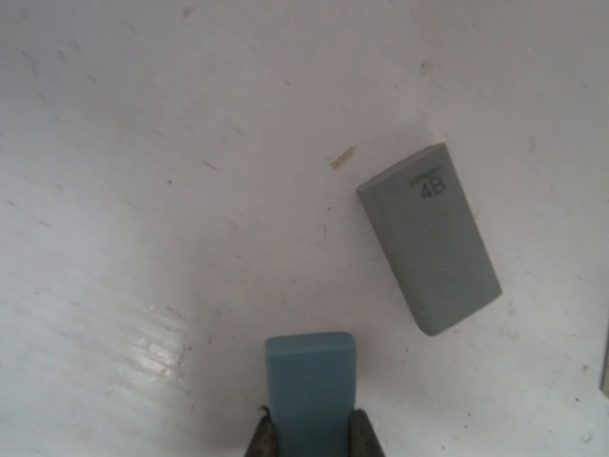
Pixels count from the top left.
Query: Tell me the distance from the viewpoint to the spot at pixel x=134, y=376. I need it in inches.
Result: 3.5 inches
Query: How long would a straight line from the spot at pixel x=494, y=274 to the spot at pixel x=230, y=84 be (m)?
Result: 0.085 meters
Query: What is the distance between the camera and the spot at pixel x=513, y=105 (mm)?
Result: 94 millimeters
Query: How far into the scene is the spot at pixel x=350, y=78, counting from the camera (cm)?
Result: 8.8 centimeters
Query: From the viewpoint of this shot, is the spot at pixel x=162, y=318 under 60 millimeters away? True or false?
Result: False
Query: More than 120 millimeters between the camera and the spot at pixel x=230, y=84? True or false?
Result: False
